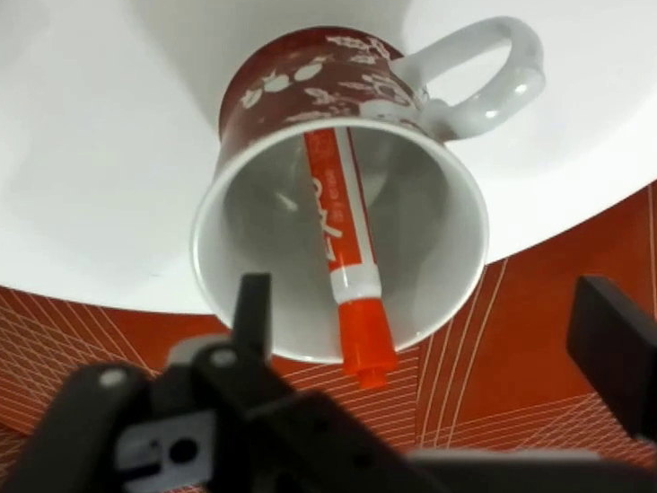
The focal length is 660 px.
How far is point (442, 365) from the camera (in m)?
0.778
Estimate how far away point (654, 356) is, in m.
0.128
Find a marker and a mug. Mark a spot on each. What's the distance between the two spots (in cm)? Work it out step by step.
Marker: pixel (354, 274), depth ≈ 22.5 cm
Mug: pixel (326, 79), depth ≈ 21.7 cm
Difference in the image plane ≈ 6.5 cm
Depth difference = 22.5 - 21.7 = 0.8 cm
Distance = √(difference in the image plane² + depth difference²) = √(6.5² + 0.8²) = 6.5 cm
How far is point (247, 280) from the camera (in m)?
0.155
